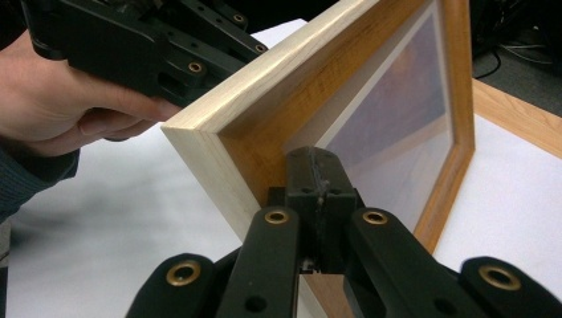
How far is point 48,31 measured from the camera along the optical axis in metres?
0.11

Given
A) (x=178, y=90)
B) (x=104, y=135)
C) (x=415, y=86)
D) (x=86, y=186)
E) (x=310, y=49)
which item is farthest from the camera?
(x=86, y=186)

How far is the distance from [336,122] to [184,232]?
192 mm

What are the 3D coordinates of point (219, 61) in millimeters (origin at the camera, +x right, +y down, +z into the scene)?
(-26, -42, 124)

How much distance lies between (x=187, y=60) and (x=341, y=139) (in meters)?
0.08

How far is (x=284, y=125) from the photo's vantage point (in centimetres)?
10.0

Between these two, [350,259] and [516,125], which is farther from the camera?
[516,125]

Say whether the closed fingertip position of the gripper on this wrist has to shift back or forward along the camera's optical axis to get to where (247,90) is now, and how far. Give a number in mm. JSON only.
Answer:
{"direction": "back", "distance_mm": 31}

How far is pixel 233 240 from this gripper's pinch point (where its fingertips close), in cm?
16.7

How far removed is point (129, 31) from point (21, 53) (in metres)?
0.07

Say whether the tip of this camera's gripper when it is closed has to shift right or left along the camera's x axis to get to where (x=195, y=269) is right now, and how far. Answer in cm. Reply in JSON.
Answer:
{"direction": "left", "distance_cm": 2.6}

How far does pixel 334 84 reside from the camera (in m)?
0.13

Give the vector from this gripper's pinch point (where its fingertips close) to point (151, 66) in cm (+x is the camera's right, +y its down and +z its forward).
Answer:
(-6.1, -4.4, 0.4)

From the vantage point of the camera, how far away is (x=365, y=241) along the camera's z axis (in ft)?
0.21

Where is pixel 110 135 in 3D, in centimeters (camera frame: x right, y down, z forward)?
(-10.6, -1.4, 17.9)

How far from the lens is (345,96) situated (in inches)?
5.57

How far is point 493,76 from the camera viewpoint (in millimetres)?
1436

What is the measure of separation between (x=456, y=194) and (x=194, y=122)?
0.27 m

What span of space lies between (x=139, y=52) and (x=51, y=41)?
0.04 metres

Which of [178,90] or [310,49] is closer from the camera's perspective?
[310,49]

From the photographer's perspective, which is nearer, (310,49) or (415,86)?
(310,49)

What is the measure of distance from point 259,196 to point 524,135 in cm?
39.2

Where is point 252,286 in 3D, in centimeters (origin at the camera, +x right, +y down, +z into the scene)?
(-0.5, 2.3, 5.2)

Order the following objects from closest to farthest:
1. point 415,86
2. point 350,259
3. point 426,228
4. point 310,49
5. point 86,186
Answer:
point 350,259 < point 310,49 < point 415,86 < point 426,228 < point 86,186

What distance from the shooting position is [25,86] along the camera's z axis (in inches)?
5.27

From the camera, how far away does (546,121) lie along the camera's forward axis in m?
0.36

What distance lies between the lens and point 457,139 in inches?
10.98
